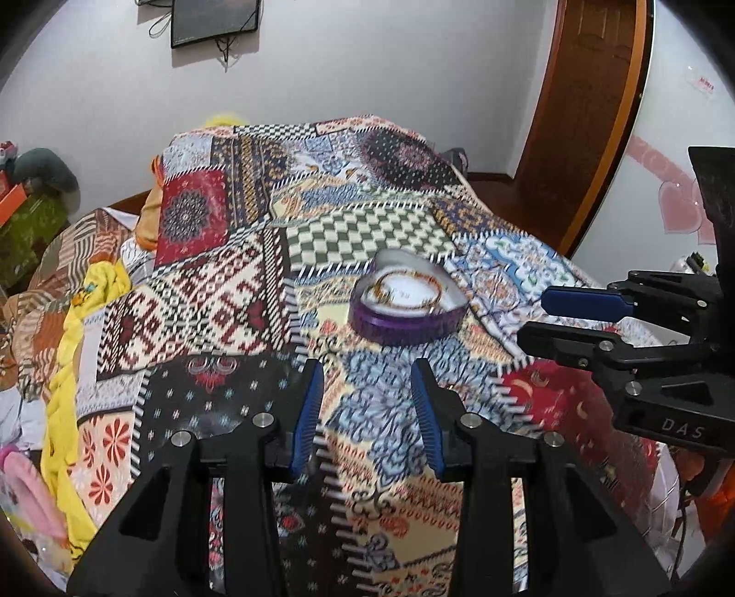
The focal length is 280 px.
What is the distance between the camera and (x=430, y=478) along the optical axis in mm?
138

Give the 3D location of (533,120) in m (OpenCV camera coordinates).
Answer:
(1.236, -1.314, 1.540)

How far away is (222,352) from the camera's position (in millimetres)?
215

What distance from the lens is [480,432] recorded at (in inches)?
2.83

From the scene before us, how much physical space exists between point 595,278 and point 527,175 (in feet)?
3.913

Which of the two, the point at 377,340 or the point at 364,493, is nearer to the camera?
the point at 364,493

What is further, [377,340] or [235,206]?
[235,206]

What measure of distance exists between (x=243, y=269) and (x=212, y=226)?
0.277 m

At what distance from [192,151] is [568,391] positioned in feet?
2.418

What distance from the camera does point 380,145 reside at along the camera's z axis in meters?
0.687

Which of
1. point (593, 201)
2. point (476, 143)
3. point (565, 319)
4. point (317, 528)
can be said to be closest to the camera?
point (317, 528)

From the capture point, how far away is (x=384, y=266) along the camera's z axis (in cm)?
26.4

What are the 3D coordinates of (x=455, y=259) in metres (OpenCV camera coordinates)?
(0.104, -0.045, 0.328)

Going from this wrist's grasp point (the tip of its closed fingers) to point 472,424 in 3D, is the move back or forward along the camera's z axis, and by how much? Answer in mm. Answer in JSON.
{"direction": "back", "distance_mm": 55}

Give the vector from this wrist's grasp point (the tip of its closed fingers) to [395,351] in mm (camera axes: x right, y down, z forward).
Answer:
(22, 10, 93)

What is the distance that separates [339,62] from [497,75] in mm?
1077

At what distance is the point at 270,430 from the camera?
7.2cm

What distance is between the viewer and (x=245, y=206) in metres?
0.508

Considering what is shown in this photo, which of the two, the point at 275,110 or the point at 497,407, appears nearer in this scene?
the point at 497,407

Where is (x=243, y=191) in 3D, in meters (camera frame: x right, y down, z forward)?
(-0.260, -0.218, 0.519)

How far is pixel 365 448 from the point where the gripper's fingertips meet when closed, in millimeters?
70

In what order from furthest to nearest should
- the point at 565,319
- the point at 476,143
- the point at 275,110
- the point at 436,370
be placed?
the point at 476,143, the point at 275,110, the point at 565,319, the point at 436,370

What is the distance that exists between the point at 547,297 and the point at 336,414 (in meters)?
0.156

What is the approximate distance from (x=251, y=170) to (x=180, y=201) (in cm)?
16.8

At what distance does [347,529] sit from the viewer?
0.408 feet

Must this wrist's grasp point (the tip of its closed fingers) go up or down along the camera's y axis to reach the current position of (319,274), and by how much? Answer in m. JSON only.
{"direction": "up", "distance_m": 0.057}

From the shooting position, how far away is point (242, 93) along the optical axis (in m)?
0.978
